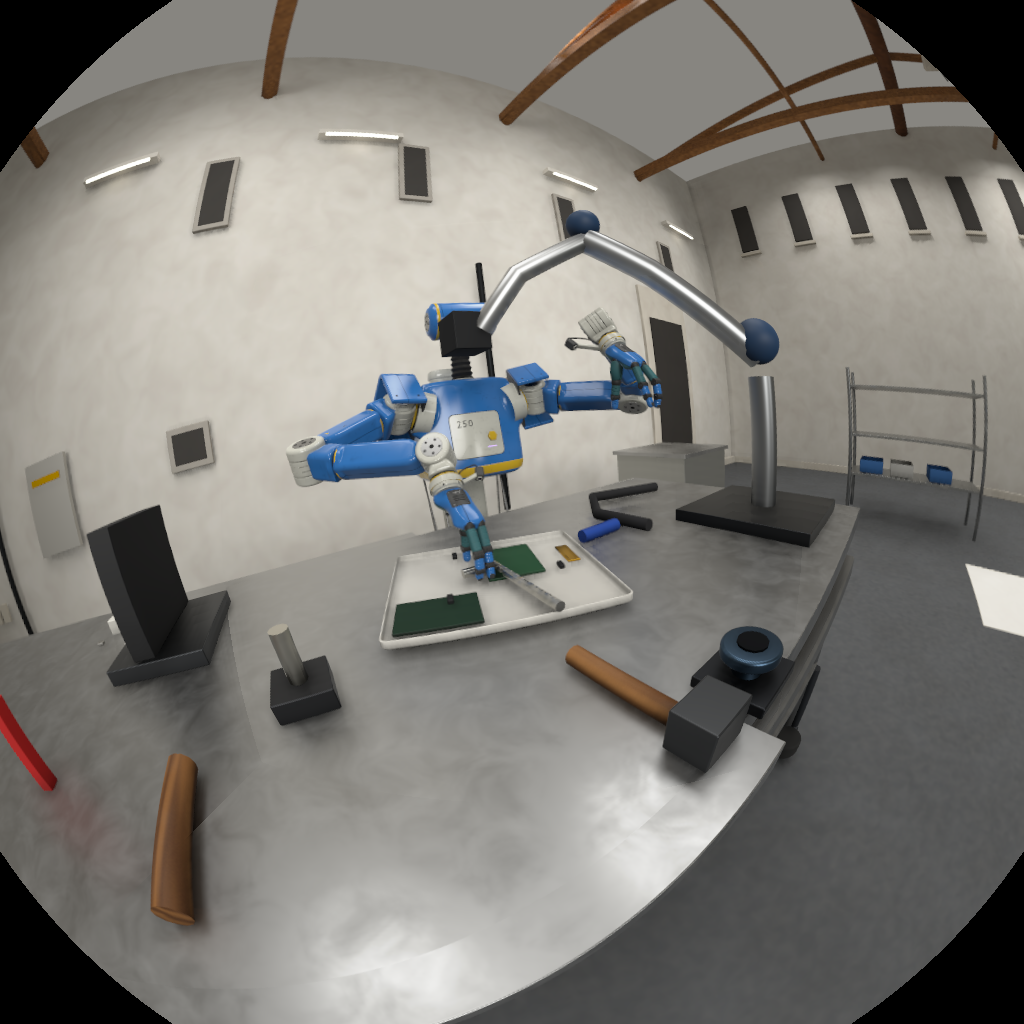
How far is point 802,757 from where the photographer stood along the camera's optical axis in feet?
2.611

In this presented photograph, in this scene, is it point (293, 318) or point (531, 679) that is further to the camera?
point (293, 318)

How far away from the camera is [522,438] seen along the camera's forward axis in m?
3.811

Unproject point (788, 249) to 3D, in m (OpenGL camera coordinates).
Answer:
(4.945, 4.695, -4.098)

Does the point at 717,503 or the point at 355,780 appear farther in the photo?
the point at 717,503

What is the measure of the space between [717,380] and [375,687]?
737.2 centimetres

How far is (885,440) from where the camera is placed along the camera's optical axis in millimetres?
3756

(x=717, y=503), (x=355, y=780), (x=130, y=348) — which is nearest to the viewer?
(x=355, y=780)

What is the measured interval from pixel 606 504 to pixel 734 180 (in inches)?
326.48

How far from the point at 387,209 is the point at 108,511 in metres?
3.702

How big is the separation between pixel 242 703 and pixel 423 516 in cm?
306.0

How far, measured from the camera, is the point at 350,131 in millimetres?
2014

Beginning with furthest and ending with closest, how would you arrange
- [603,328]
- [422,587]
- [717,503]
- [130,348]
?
[130,348] > [717,503] > [603,328] > [422,587]

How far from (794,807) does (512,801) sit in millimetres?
1172

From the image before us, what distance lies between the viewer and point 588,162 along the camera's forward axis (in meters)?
3.696

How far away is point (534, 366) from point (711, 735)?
3.688ft

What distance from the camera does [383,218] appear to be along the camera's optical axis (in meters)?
2.596

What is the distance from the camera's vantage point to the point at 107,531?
308 mm

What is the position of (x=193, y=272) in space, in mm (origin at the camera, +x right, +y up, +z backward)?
(-2669, 2007, -1801)

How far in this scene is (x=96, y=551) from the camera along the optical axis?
297mm

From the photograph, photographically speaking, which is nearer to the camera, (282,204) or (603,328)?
(603,328)

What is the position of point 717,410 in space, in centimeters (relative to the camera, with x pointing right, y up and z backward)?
(384.8, 190.1, -602.4)

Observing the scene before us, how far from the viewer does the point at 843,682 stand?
1.024m
